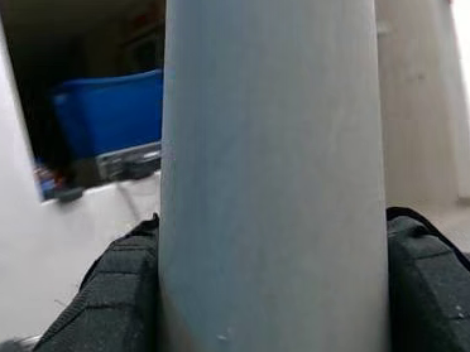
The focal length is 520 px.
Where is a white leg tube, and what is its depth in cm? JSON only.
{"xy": [276, 351], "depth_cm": 6.8}
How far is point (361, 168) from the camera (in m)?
0.071
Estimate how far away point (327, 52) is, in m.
0.071
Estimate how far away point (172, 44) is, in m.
0.079
